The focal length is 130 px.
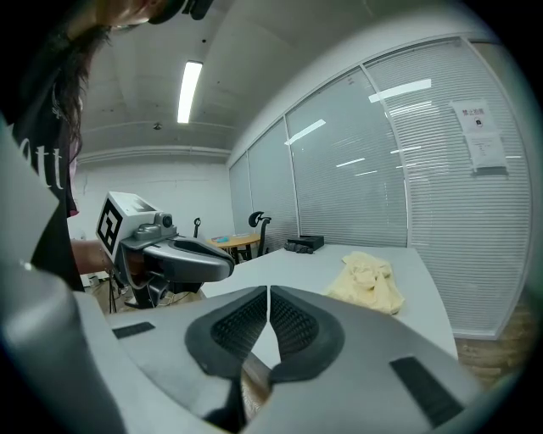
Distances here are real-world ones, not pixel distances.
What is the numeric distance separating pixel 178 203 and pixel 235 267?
109.30 inches

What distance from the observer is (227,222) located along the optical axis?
3.27 meters

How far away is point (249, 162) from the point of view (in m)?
2.34

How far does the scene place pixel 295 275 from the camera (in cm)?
61.1

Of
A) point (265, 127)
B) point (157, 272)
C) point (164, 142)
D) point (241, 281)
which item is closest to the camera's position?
point (157, 272)

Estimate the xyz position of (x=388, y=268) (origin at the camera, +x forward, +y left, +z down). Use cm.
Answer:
(43.8, -51.9, 21.5)

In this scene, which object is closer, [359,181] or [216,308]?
[216,308]

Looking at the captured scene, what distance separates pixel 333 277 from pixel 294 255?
401 mm

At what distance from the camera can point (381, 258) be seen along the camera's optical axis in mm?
542

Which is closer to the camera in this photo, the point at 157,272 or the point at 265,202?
the point at 157,272

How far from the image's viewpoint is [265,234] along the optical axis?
6.963 feet

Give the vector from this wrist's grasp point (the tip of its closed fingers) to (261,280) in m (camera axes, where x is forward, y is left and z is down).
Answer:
(0.485, 0.044, 0.239)

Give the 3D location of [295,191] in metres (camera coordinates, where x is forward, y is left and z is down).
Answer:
(1.498, -0.282, -0.351)

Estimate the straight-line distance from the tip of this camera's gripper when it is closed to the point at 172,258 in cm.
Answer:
9.9

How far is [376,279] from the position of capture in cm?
36.4

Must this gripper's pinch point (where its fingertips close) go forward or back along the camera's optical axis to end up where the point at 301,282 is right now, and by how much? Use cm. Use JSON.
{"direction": "forward", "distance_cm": 42.3}

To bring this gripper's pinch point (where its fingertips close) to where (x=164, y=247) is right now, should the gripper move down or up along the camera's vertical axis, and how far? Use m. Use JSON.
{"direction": "up", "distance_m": 0.020}

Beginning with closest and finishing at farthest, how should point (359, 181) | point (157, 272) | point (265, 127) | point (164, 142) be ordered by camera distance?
point (157, 272)
point (359, 181)
point (265, 127)
point (164, 142)

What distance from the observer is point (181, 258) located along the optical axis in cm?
11.5

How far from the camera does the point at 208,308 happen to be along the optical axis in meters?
0.06

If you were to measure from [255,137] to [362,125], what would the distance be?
173.8 cm

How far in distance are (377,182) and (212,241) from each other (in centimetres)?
208.0

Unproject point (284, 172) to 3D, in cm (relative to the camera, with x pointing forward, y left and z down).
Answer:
(161.0, -16.3, -62.8)

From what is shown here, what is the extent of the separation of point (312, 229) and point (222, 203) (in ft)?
8.50

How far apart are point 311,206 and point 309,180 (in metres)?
0.28

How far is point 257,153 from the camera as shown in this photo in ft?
6.78

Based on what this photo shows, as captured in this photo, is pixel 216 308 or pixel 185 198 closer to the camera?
pixel 216 308
